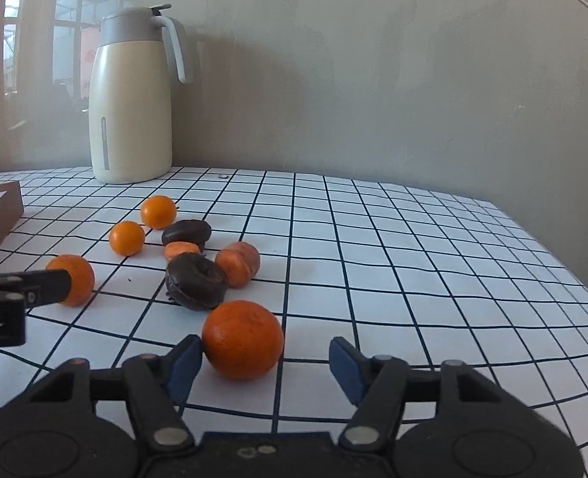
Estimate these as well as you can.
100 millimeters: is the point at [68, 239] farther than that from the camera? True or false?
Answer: true
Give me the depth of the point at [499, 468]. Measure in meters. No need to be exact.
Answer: 0.04
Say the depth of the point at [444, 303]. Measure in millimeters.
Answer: 245
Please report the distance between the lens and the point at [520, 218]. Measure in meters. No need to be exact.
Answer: 0.57
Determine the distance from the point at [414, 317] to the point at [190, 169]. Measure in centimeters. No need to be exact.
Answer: 43
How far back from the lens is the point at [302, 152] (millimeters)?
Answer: 544
